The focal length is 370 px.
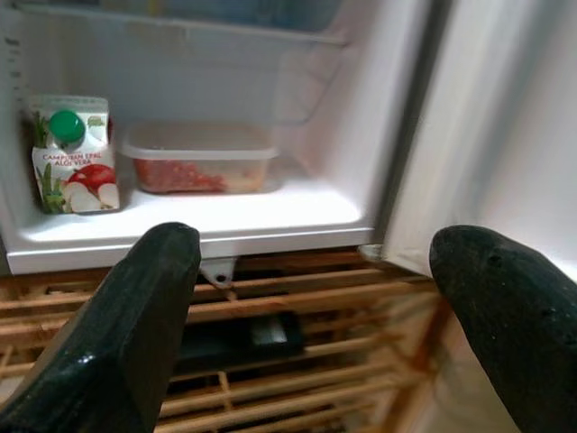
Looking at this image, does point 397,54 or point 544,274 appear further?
point 397,54

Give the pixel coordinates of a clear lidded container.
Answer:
(199, 161)

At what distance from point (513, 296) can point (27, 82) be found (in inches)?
16.27

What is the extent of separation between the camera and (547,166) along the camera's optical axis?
0.889 feet

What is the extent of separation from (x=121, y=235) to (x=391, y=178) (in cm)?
27.8

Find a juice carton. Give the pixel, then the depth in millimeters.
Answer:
(70, 156), 328 millimeters

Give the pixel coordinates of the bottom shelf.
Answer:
(225, 221)

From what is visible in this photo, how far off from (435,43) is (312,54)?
0.756 ft

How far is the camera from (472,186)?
284 millimetres

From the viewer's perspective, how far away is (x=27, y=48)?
0.339 metres

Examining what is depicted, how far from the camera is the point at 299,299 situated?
1.190ft

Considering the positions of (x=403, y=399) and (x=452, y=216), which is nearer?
(x=452, y=216)

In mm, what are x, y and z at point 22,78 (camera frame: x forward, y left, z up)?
(326, 240, 121)

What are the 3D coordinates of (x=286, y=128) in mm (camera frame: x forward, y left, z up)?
(552, 4, 128)

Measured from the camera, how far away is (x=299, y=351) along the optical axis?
0.513 m

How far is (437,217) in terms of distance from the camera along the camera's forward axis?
0.317 m

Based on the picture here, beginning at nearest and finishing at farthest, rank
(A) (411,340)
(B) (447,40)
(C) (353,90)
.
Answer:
(B) (447,40) < (C) (353,90) < (A) (411,340)

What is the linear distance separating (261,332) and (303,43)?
400 mm

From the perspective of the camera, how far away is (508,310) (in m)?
0.071

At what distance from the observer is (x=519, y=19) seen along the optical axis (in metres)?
0.236
